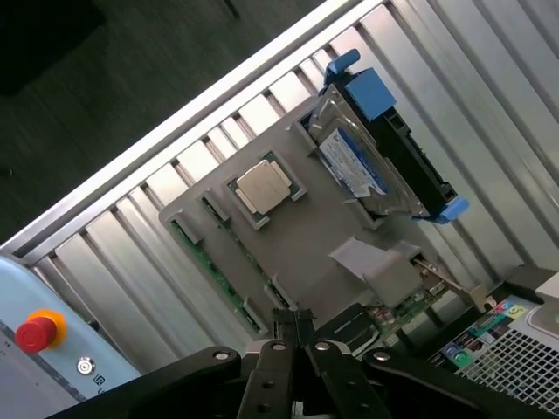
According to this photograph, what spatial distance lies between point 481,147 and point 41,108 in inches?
53.28

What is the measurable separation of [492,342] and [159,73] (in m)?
1.232

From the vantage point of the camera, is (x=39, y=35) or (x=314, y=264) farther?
(x=39, y=35)

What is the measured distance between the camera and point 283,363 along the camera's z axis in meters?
0.096

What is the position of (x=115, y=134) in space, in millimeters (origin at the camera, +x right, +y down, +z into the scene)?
(-566, -273, 1186)

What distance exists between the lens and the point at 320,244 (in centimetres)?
35.6

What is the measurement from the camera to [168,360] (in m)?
0.357

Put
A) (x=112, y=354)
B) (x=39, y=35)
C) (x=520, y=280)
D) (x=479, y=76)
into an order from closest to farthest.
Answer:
(x=112, y=354)
(x=520, y=280)
(x=479, y=76)
(x=39, y=35)

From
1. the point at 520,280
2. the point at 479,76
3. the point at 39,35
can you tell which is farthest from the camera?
the point at 39,35

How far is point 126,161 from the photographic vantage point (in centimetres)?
35.5

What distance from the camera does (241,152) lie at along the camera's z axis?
35.2 cm

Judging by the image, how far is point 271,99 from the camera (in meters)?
0.366

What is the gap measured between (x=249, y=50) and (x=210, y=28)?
0.517 ft

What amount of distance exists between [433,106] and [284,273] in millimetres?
238

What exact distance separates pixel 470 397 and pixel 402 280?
0.143 metres

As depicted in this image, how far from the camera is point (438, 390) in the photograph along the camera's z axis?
0.084 m

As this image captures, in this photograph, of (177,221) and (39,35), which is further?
(39,35)

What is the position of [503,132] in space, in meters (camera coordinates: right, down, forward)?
(0.243, -0.088, 0.368)

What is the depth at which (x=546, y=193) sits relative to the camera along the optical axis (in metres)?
0.371

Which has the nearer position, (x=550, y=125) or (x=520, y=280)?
(x=520, y=280)

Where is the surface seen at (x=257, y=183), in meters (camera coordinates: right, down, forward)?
(-0.021, -0.029, 0.338)

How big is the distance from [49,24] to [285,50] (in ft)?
4.084

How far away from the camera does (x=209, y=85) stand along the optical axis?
1.198 metres
